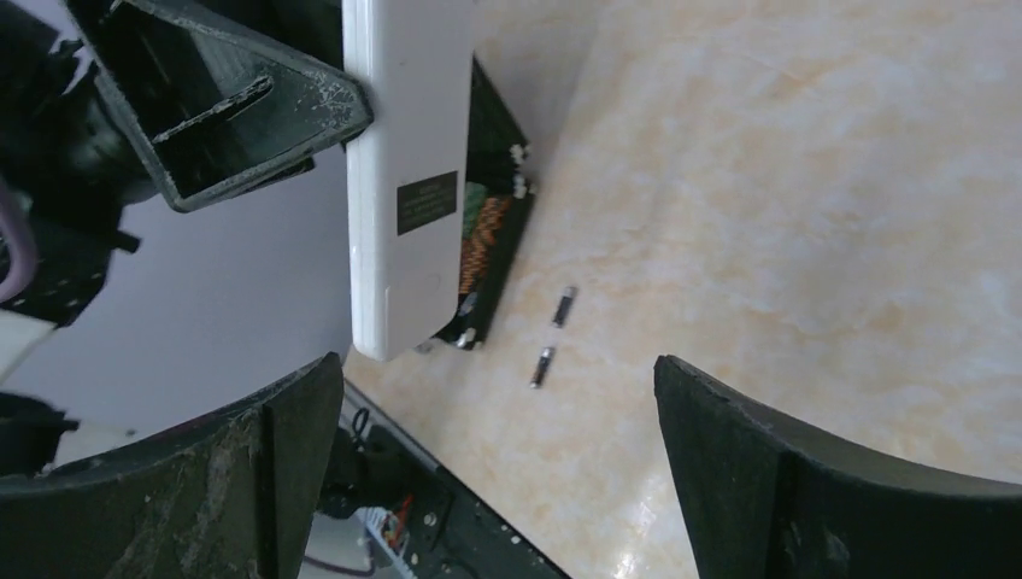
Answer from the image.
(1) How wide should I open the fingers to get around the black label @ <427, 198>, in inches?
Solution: Approx. 0.6 in.
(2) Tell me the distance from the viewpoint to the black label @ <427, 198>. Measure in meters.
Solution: Approx. 0.186 m.
